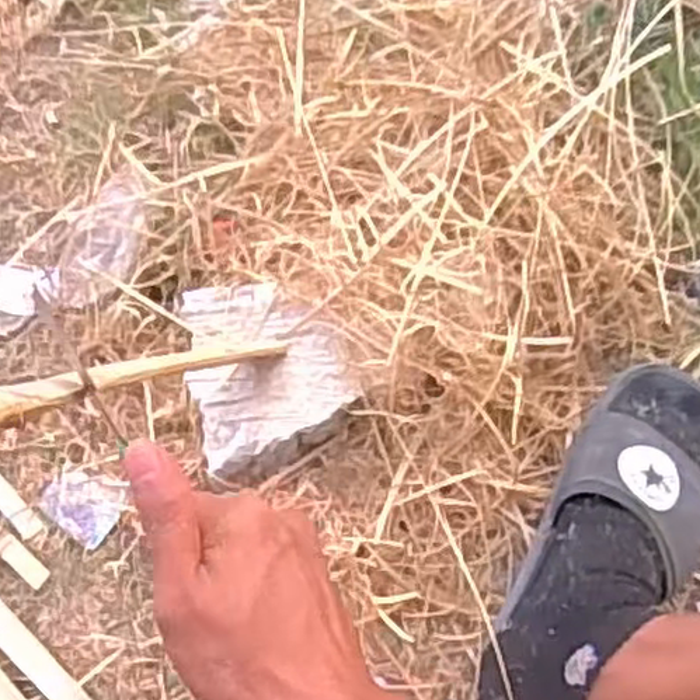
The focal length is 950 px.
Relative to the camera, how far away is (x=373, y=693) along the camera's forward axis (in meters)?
0.325

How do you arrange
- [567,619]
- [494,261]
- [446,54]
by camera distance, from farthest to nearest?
[446,54], [494,261], [567,619]

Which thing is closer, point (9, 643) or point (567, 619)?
point (567, 619)

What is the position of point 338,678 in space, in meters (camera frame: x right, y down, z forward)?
(-0.004, 0.116, 0.323)

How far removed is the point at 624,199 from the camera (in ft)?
2.242

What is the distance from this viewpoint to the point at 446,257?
2.031 ft

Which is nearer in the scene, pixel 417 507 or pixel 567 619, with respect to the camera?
pixel 567 619

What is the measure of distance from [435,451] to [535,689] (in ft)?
0.568

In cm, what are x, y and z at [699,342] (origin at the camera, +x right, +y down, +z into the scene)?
(23.5, -0.2, 66.8)

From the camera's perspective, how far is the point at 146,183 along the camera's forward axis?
73.0 centimetres

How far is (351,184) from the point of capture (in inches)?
26.42

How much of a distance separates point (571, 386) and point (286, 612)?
1.291 feet

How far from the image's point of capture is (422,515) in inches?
25.31

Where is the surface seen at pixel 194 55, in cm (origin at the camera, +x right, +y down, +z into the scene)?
(-12.3, -22.6, 76.4)

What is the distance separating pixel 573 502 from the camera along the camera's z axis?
23.18 inches

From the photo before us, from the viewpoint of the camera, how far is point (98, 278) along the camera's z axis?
0.702 metres

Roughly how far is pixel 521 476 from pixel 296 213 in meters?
0.239

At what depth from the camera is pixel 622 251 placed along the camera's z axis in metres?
0.667

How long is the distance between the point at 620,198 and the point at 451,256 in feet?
0.469

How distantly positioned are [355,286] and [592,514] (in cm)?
20.7

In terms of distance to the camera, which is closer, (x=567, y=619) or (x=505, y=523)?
(x=567, y=619)

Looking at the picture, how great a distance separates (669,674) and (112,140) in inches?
21.38

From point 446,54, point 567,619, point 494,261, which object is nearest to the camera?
point 567,619
